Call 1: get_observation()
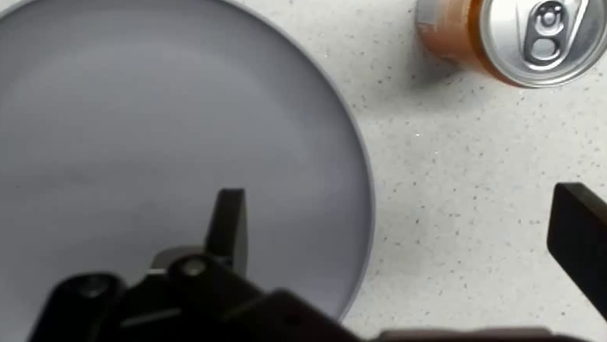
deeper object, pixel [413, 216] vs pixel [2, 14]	pixel [413, 216]
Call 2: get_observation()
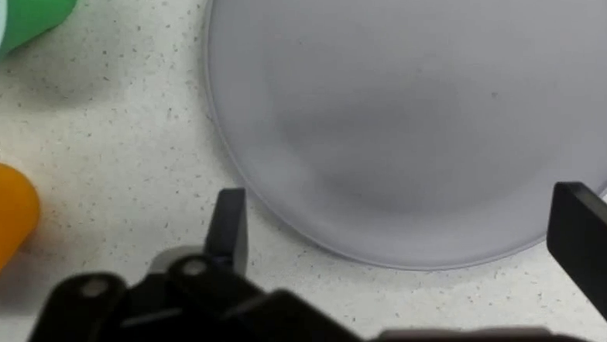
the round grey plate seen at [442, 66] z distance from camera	33.4 cm
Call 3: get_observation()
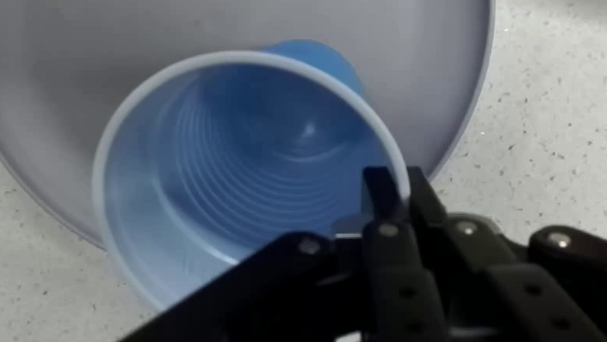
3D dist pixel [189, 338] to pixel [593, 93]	24.9 cm
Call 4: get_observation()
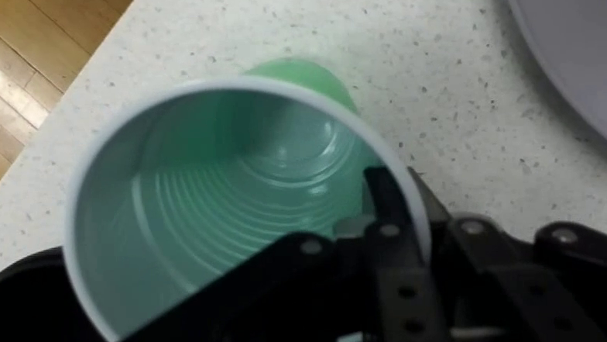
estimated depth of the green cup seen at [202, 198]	21.6 cm
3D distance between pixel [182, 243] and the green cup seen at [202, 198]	2.0 cm
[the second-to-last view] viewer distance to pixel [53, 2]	28.2 cm
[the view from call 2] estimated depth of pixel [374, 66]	33.4 cm
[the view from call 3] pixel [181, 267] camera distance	19.7 cm
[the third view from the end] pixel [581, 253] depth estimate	14.7 cm
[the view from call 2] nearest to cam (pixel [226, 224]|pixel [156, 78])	pixel [226, 224]
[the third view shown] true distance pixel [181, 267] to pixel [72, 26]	15.9 cm
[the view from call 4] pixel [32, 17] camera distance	118.6 cm
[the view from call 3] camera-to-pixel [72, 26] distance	28.5 cm
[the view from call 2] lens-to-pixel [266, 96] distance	34.1 cm
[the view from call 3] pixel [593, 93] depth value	27.5 cm
